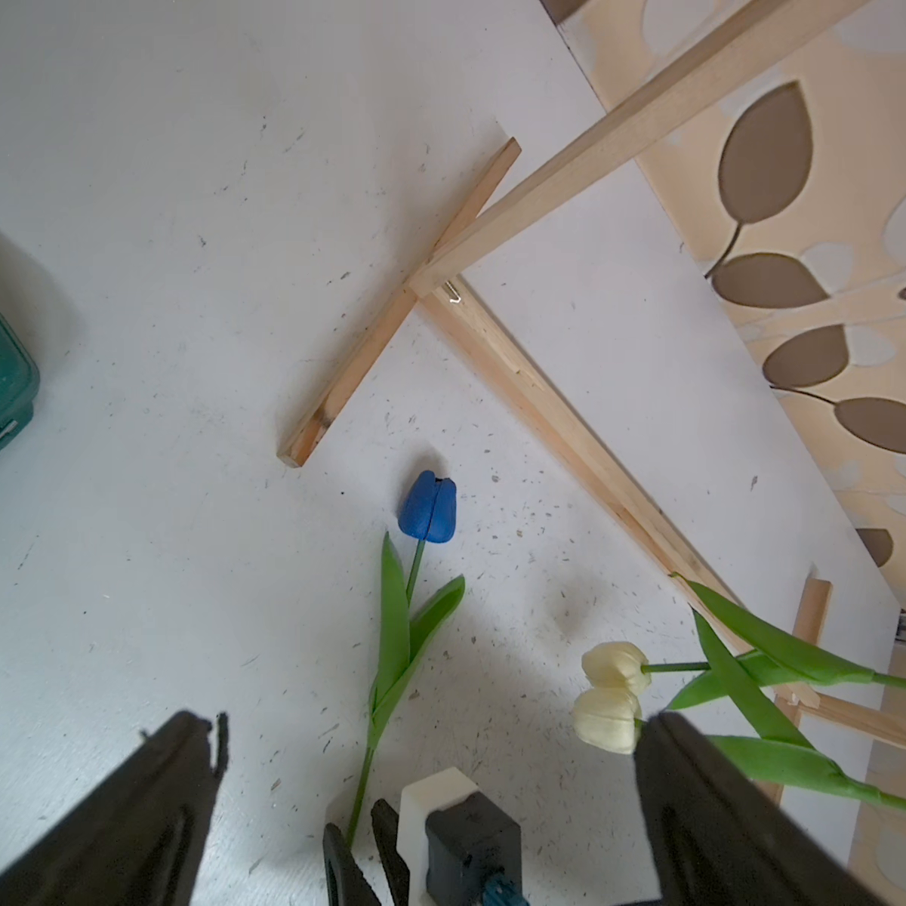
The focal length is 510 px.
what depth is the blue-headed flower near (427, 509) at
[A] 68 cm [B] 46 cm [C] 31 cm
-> [C] 31 cm
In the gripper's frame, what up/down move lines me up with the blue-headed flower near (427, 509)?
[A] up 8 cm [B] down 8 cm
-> [B] down 8 cm
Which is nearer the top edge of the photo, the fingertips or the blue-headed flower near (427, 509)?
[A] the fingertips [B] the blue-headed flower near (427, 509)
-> [B] the blue-headed flower near (427, 509)
